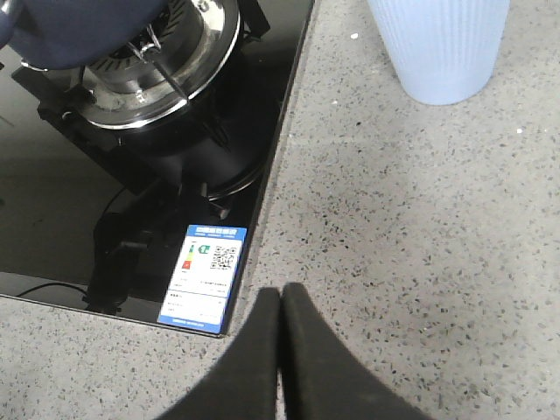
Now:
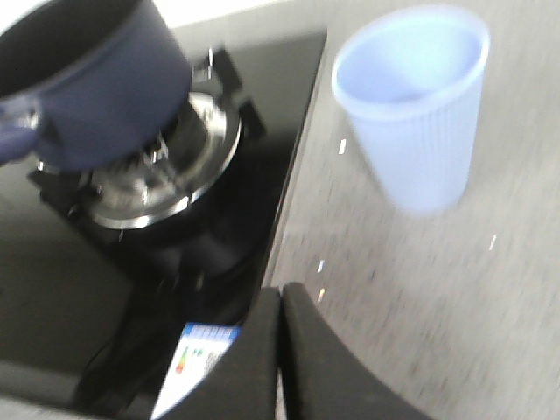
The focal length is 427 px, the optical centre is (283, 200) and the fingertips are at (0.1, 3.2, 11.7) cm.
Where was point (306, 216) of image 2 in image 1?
[313, 118]
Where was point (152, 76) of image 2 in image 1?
out of view
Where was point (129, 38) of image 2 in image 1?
out of view
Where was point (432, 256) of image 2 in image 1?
[450, 152]
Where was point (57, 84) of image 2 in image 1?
out of view
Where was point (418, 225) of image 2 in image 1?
[437, 117]
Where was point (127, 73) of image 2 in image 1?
out of view
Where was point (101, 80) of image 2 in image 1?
out of view
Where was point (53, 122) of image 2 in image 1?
[28, 8]
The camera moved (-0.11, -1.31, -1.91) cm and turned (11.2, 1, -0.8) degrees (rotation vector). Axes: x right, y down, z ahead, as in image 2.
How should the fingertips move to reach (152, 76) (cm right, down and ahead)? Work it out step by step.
Same point in image 1: out of view, so can't triangulate
Depth ~ 33.2 cm
Right of the camera = (x - centre x) * depth / focal length = (152 - 283) * 33.2 / 427 = -10.2 cm
Down from the camera = (y - centre y) * depth / focal length = (76 - 200) * 33.2 / 427 = -9.6 cm
From the fingertips = (right, down, depth) - fingertips = (-10.2, -9.6, 33.2) - (0.1, 3.2, 11.7) = (-10.3, -12.8, 21.5) cm
Is that point where the fingertips would close? no
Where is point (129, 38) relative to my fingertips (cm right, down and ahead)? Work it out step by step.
Same point in image 1: out of view, so can't triangulate
Depth ~ 30.8 cm
Right of the camera ~ -11.0 cm
Down from the camera ~ -11.5 cm
From the fingertips = (right, down, depth) - fingertips = (-11.0, -11.5, 30.8) - (0.1, 3.2, 11.7) = (-11.1, -14.7, 19.1) cm
Is that point where the fingertips would close? no
